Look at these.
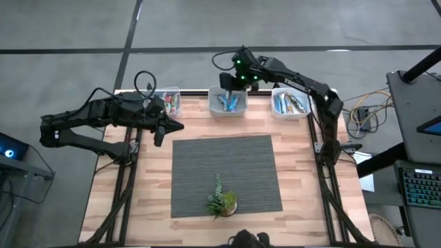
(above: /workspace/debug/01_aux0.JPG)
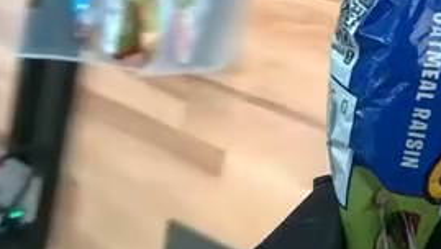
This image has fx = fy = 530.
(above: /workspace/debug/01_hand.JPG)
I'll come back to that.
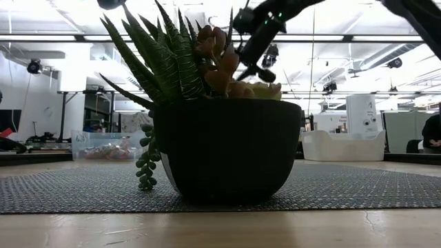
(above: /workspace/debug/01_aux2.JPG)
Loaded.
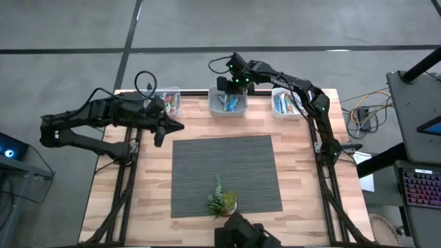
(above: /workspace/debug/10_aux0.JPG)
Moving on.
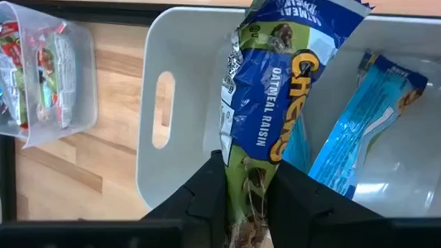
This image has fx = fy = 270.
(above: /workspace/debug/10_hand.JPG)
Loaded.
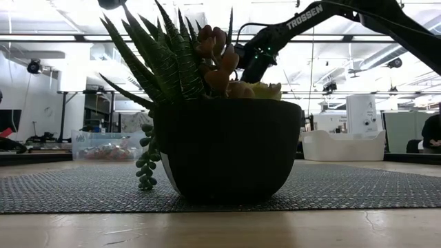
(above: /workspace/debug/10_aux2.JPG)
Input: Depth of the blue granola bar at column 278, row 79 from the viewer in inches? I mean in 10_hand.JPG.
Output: 3 inches.
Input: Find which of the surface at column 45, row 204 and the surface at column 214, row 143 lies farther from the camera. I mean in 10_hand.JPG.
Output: The surface at column 45, row 204.
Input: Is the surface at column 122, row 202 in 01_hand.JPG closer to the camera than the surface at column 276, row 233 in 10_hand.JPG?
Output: No.
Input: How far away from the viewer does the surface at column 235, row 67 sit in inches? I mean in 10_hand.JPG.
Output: 3 inches.
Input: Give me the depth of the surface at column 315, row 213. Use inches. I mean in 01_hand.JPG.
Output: 3 inches.
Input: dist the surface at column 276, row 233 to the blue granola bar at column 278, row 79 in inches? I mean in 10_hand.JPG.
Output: 2 inches.
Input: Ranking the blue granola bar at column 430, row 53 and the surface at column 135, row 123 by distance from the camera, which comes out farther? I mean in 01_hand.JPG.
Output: The surface at column 135, row 123.
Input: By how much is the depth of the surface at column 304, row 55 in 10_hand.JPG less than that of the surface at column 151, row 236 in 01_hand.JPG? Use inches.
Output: 17 inches.
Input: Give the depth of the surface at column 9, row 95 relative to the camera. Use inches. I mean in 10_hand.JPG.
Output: 13 inches.
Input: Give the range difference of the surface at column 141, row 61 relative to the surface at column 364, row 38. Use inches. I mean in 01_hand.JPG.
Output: 14 inches.
